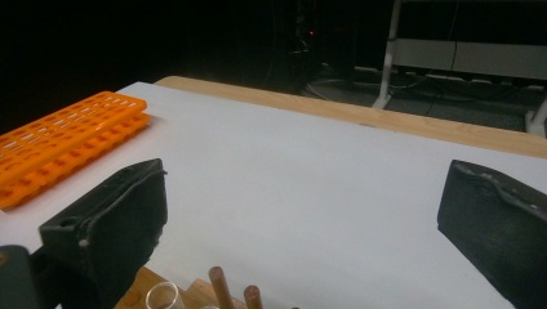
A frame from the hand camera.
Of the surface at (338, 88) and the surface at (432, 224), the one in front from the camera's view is the surface at (432, 224).
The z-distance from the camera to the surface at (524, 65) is 1.34 m.
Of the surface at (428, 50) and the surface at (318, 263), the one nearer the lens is the surface at (318, 263).
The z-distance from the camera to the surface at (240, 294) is 0.24 m.
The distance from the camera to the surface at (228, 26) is 1.53 m.
